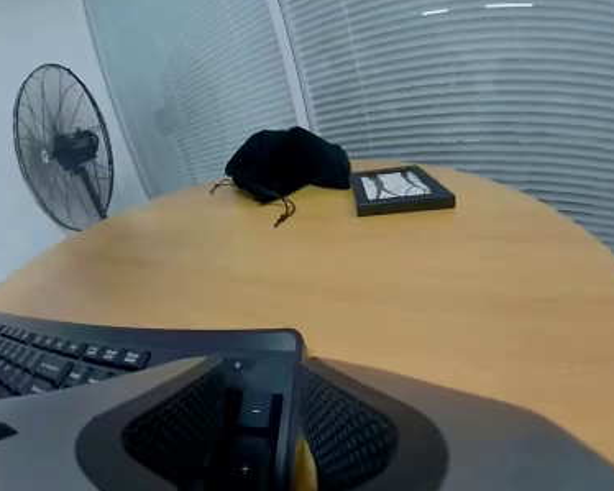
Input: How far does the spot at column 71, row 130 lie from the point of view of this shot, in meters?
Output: 0.705 meters
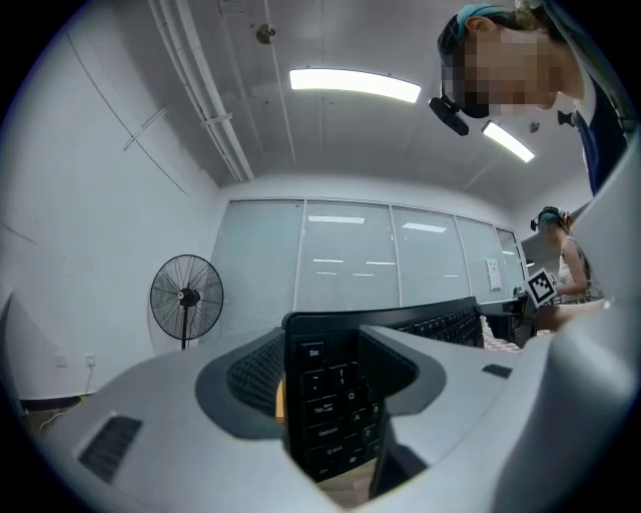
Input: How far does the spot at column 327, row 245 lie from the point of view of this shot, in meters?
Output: 1.573 meters
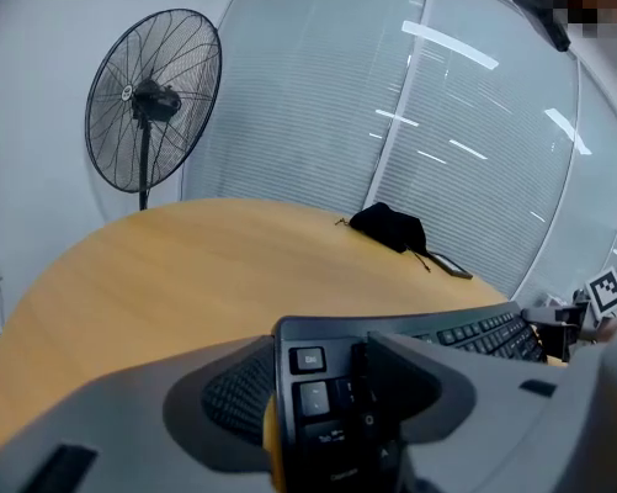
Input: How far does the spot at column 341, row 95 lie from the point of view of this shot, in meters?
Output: 0.647 meters
